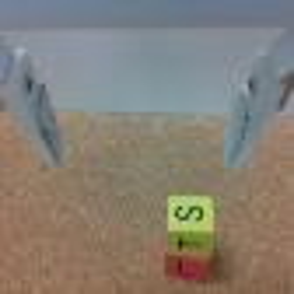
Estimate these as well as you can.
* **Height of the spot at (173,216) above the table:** 7 cm
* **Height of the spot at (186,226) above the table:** 7 cm
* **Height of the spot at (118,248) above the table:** 0 cm
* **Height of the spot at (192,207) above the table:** 7 cm
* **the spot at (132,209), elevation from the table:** 0 cm
